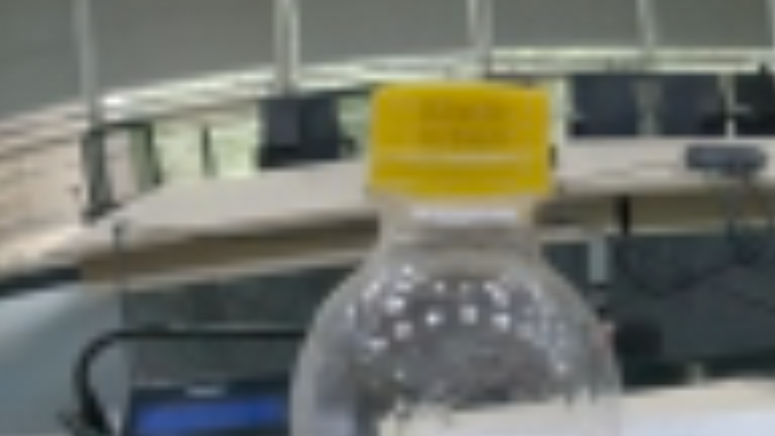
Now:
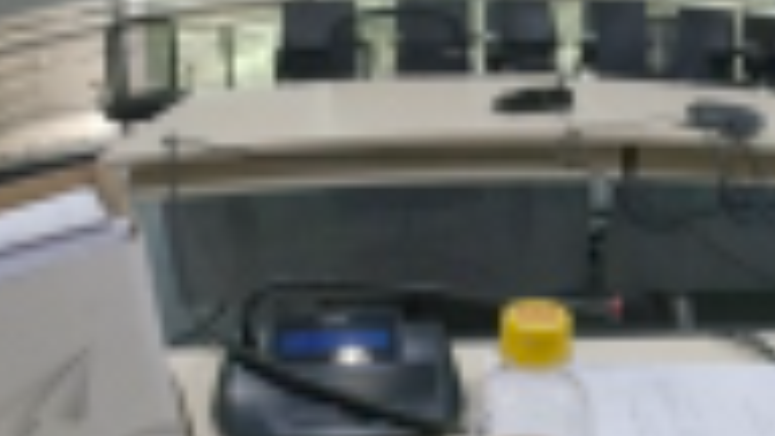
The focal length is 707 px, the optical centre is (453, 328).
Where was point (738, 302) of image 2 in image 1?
[759, 364]
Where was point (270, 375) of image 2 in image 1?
out of view
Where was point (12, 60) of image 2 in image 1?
out of view
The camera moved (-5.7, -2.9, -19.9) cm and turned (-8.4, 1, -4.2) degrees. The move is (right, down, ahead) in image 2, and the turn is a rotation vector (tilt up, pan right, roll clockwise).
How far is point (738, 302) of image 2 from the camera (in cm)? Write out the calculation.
Same point in image 1: (759, 364)
Lens distortion: too large to triangulate
Estimated depth ~ 201.9 cm
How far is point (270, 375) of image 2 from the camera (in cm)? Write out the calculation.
Same point in image 1: out of view, so can't triangulate
Estimated depth ~ 57.8 cm
